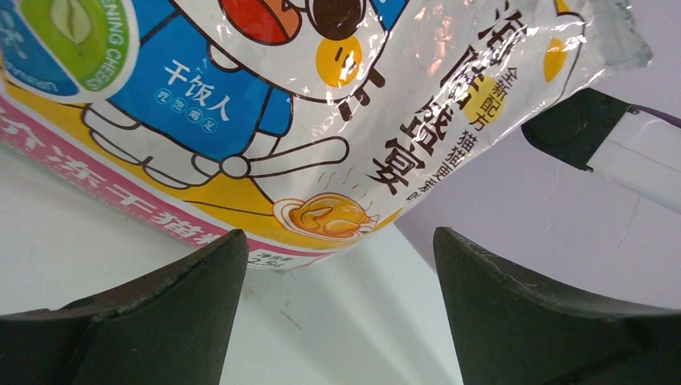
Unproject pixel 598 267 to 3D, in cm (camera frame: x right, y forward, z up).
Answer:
(40.9, 54.7, -11.9)

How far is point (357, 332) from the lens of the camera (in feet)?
1.081

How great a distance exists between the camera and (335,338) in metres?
0.303

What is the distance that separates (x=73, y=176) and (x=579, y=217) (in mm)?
601

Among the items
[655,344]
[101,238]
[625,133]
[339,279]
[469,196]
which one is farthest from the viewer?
[469,196]

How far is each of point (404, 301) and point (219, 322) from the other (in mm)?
338

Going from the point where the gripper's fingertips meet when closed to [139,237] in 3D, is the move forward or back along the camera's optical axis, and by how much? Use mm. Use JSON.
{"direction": "forward", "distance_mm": 66}

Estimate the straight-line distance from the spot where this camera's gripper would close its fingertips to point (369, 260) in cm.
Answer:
26.5

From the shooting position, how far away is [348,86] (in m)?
0.158

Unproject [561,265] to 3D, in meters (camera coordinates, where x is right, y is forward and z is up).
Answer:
(0.359, 0.561, -0.118)

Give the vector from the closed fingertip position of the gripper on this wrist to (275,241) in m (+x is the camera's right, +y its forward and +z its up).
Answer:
(-0.038, 0.057, -0.011)

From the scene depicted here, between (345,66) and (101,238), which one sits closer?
(345,66)

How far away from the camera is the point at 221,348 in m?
0.118

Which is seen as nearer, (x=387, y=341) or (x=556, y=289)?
(x=556, y=289)

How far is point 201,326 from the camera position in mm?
101

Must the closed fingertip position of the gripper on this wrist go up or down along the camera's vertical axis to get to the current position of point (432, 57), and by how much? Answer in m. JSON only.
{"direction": "up", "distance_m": 0.081}

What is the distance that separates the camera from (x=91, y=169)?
16.8 centimetres

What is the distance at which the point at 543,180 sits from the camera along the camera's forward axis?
0.499 m

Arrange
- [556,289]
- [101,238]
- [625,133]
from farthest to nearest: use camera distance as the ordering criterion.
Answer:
[625,133] > [101,238] > [556,289]

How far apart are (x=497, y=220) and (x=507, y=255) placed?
7.3 centimetres

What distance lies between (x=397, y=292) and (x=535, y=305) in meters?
0.363

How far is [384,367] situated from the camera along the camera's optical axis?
1.094 feet

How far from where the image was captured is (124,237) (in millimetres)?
210

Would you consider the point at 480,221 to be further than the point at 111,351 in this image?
Yes

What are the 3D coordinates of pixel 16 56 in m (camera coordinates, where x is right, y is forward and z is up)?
(-0.125, 0.132, 0.053)

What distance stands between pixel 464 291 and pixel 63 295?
19.3 cm

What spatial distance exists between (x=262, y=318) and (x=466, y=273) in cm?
19.1
